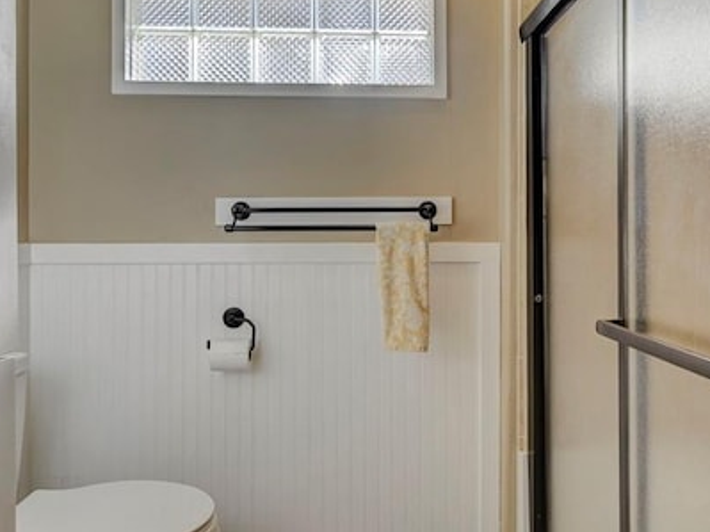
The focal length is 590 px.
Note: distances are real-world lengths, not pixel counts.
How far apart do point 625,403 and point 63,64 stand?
177 centimetres

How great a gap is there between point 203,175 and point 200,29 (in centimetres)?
45

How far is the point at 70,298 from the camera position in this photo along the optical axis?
1.80 m

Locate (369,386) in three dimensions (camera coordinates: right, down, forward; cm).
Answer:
(4, 37, 184)

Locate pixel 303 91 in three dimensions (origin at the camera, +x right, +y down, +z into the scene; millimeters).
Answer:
(-158, -535, 1813)

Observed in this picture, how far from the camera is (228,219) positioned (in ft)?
5.92

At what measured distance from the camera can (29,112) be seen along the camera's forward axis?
178 cm

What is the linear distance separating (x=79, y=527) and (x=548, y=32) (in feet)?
5.63

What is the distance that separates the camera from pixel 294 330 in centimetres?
183

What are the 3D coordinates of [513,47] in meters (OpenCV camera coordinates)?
(0.47, -0.65, 1.76)

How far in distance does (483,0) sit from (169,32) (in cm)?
97

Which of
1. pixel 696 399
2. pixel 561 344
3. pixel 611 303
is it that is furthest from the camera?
pixel 561 344

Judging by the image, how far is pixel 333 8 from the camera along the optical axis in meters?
1.84

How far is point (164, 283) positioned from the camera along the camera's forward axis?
1.81 m

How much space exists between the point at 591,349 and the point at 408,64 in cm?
101

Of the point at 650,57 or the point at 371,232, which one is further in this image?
the point at 371,232

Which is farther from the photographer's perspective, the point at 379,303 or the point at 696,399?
the point at 379,303

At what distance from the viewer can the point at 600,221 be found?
1.32 m

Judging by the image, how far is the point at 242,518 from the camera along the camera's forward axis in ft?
5.99

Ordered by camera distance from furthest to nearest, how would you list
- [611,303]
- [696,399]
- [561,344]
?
[561,344] > [611,303] > [696,399]

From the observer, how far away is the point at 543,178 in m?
1.71

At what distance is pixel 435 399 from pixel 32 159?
1.43 metres

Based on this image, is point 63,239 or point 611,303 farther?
point 63,239
